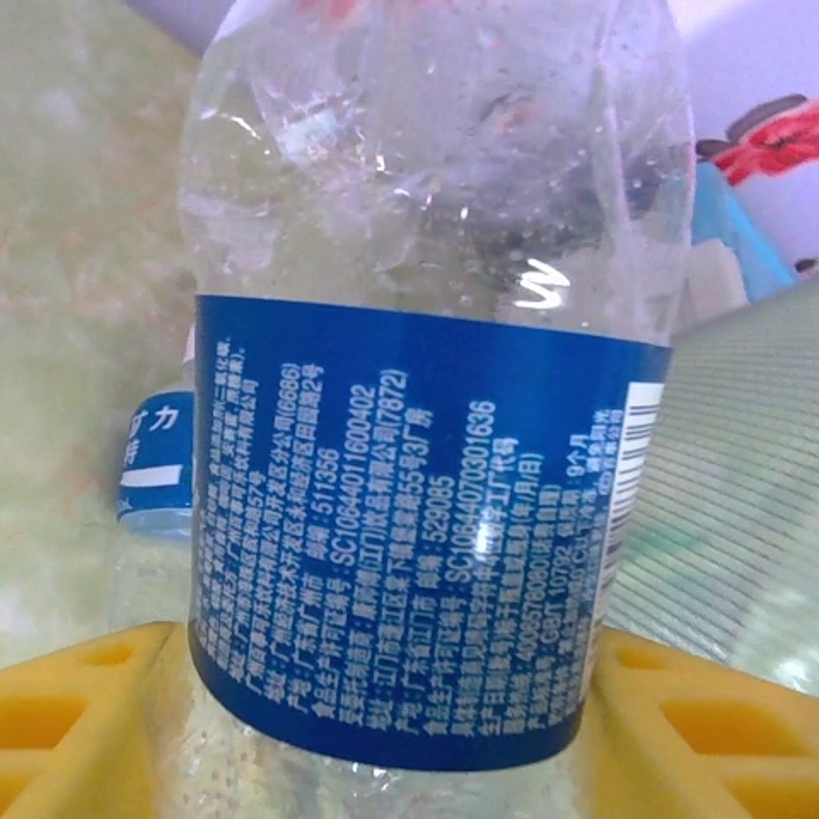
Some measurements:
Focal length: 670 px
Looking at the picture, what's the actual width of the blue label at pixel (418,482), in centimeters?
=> ~4.3 centimeters
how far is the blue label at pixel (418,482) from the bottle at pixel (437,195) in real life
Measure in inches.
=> ~1.2 inches
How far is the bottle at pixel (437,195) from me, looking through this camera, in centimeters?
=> ~6.7 centimeters
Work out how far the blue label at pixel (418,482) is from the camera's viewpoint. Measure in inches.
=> ~2.3 inches
